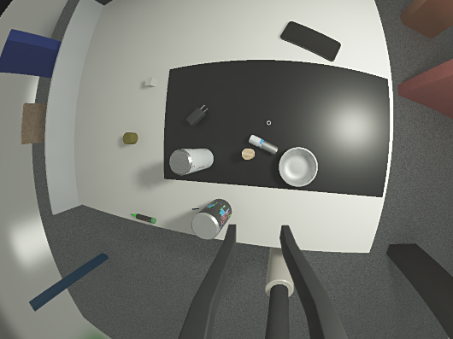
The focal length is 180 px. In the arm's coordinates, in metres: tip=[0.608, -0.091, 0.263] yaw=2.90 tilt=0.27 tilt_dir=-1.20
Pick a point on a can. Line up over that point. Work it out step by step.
Can: at (211, 219)
Going straight down, the gripper lands at: (271, 179)
Error right in the image ≈ -0.115 m
Error up in the image ≈ -0.074 m
Image right, in the arm's axes = (cos(yaw), sin(yaw)) = (cos(2.90), sin(2.90)) = (-0.971, 0.239)
Image up, in the arm's axes = (-sin(yaw), cos(yaw)) = (-0.239, -0.971)
Move = error right × image right + error up × image up = -0.115 × (-0.971, 0.239) + (-0.074) × (-0.239, -0.971) = (0.129, 0.044) m
Goal = tip + move = (0.608, -0.091) + (0.129, 0.044) = (0.737, -0.047) m
Length of the move = √(0.129² + 0.044²) = 0.136 m
Already lined up (within 0.02 m)? 0.136 ≥ 0.02, so no
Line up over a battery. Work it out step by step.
Battery: at (263, 144)
Going straight down, the gripper lands at: (271, 179)
Error right in the image ≈ -0.021 m
Error up in the image ≈ 0.084 m
Image right, in the arm's axes = (cos(yaw), sin(yaw)) = (cos(2.90), sin(2.90)) = (-0.971, 0.239)
Image up, in the arm's axes = (-sin(yaw), cos(yaw)) = (-0.239, -0.971)
Move = error right × image right + error up × image up = -0.021 × (-0.971, 0.239) + 0.084 × (-0.239, -0.971) = (0.000, -0.087) m
Goal = tip + move = (0.608, -0.091) + (0.000, -0.087) = (0.608, -0.178) m
Length of the move = √(0.000² + (-0.087)²) = 0.087 m
Already lined up (within 0.02 m)? 0.087 ≥ 0.02, so no
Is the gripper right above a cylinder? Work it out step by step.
Cylinder: at (248, 154)
Going straight down, the gripper lands at: (271, 179)
Error right in the image ≈ -0.054 m
Error up in the image ≈ 0.062 m
Image right, in the arm's axes = (cos(yaw), sin(yaw)) = (cos(2.90), sin(2.90)) = (-0.971, 0.239)
Image up, in the arm's axes = (-sin(yaw), cos(yaw)) = (-0.239, -0.971)
Move = error right × image right + error up × image up = -0.054 × (-0.971, 0.239) + 0.062 × (-0.239, -0.971) = (0.038, -0.073) m
Goal = tip + move = (0.608, -0.091) + (0.038, -0.073) = (0.646, -0.164) m
Length of the move = √(0.038² + (-0.073)²) = 0.082 m
Lined up (within 0.02 m)? 0.082 ≥ 0.02, so no
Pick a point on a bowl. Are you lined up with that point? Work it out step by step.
Bowl: at (298, 166)
Going straight down, the gripper lands at: (271, 179)
Error right in the image ≈ 0.066 m
Error up in the image ≈ 0.035 m
Image right, in the arm's axes = (cos(yaw), sin(yaw)) = (cos(2.90), sin(2.90)) = (-0.971, 0.239)
Image up, in the arm's axes = (-sin(yaw), cos(yaw)) = (-0.239, -0.971)
Move = error right × image right + error up × image up = 0.066 × (-0.971, 0.239) + 0.035 × (-0.239, -0.971) = (-0.072, -0.018) m
Goal = tip + move = (0.608, -0.091) + (-0.072, -0.018) = (0.536, -0.109) m
Length of the move = √((-0.072)² + (-0.018)²) = 0.074 m
Lined up (within 0.02 m)? 0.074 ≥ 0.02, so no
